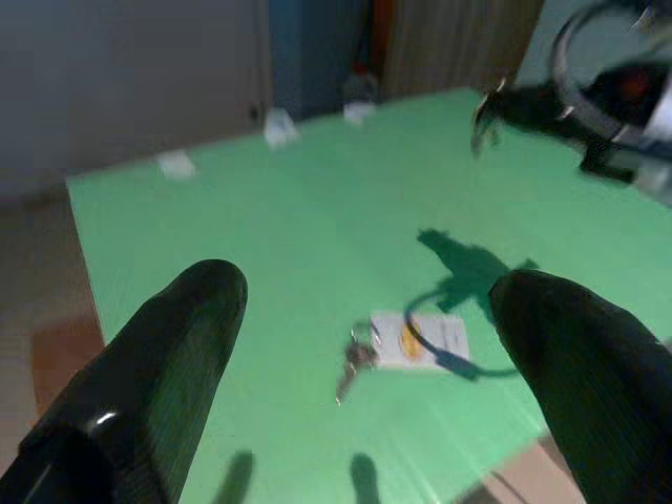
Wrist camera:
Seen from the camera, point x=183, y=419 lies at a depth of 70 millimetres.
The estimated depth of point x=478, y=398 from the camera is 334 millimetres.
In the real scene, point x=337, y=478 and point x=188, y=461 are separated by 244 millimetres, point to point.
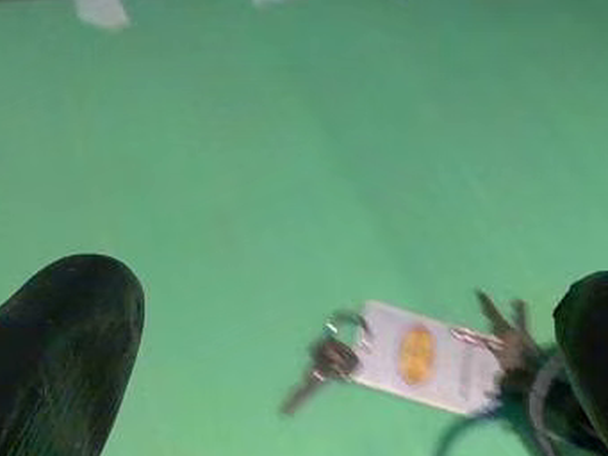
Seen from the camera, point x=175, y=271 lies at a depth of 406 millimetres.
The estimated depth of point x=541, y=155 from the camera is 513 millimetres.
In the real scene, point x=541, y=155 and point x=398, y=170 are separated by 110 millimetres, point to point.
